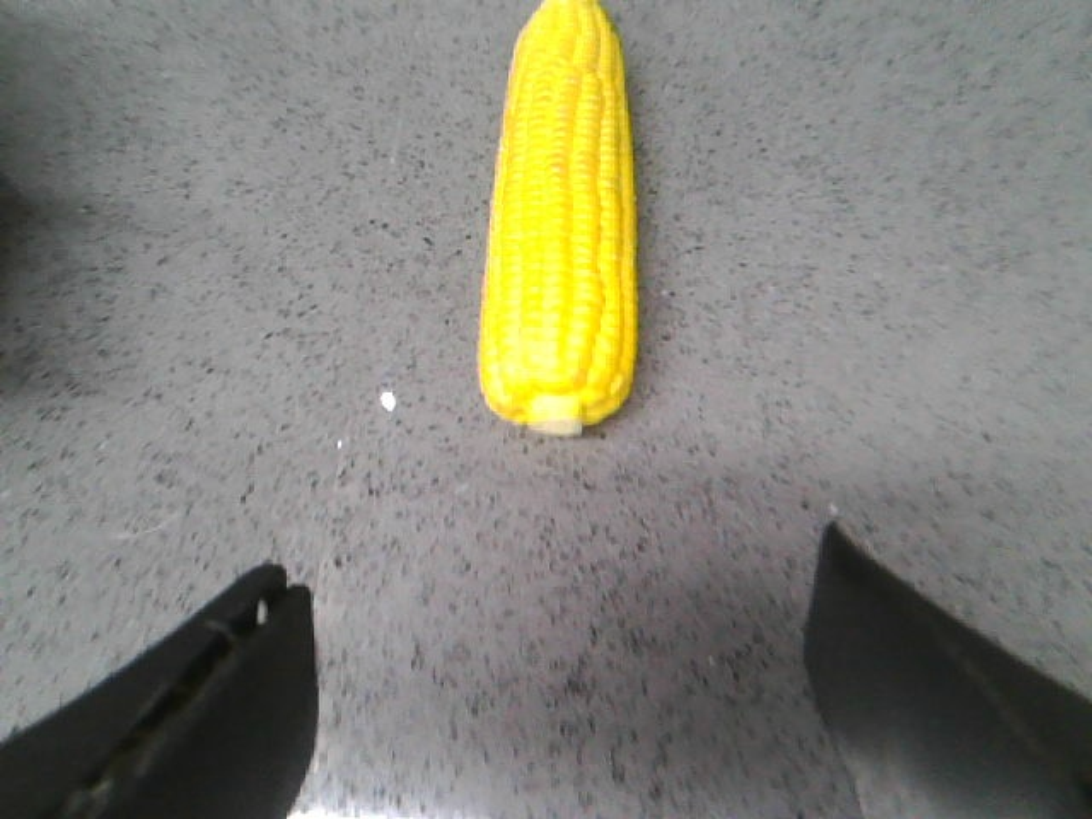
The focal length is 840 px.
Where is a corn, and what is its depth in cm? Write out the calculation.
Pixel: (558, 294)
Edge pixels: (492, 213), (635, 220)
Size in the image = sqrt((635 - 492)**2 + (220 - 213)**2) = 143 px
Actual size ~ 4.7 cm
Depth = focal length * actual size / size in the image = 840 * 4.7 / 143 = 27.6 cm
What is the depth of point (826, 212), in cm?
31.4
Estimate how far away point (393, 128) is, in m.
0.33
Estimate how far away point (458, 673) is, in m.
0.26
